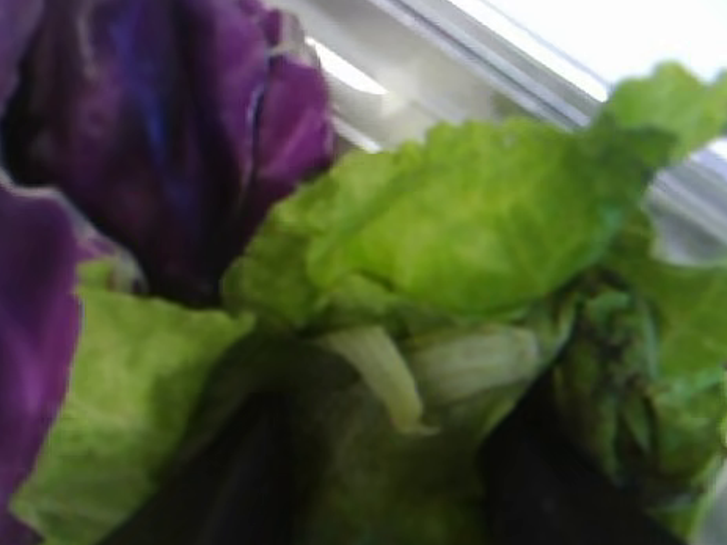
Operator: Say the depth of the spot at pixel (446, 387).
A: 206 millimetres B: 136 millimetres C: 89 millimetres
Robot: C
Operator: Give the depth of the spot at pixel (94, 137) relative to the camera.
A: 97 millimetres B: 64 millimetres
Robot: A
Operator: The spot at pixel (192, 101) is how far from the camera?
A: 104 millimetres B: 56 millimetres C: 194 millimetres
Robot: A
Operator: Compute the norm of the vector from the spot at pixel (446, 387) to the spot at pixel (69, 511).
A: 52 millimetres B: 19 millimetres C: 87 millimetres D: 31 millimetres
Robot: A
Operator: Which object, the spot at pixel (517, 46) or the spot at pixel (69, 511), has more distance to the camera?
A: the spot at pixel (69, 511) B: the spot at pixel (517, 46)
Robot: B
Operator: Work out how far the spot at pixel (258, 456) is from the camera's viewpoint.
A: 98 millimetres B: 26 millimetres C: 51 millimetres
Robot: A
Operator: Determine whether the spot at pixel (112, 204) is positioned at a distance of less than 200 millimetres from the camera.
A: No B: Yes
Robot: B
